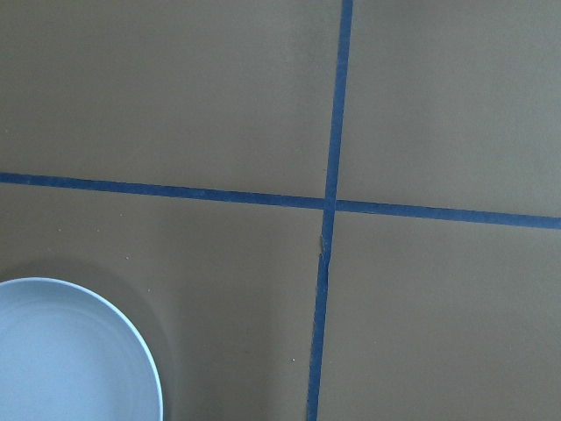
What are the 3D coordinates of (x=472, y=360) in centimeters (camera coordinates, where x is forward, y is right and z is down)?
(35.8, 16.8, 13.4)

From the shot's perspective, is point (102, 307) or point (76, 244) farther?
point (76, 244)

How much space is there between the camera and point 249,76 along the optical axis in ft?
1.261

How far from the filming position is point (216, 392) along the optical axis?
0.371m

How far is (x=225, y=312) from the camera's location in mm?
374

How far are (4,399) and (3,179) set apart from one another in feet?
0.685

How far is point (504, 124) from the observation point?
0.367 meters

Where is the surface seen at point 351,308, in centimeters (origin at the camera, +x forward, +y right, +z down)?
(36.7, 6.4, 9.0)

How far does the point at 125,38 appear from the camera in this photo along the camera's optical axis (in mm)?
394

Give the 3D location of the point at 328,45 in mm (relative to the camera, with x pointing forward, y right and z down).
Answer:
(381, 44, -154)

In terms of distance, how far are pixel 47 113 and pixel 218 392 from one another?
313 mm

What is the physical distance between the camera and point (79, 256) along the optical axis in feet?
1.267

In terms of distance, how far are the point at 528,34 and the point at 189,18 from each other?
12.45 inches

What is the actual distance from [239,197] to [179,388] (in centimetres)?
18.4

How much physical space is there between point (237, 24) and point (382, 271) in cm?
27.0

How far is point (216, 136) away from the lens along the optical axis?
383mm

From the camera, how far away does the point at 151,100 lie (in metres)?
0.389

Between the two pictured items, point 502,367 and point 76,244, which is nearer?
point 502,367

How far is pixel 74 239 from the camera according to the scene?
38.7cm

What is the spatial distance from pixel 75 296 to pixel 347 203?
0.260 m
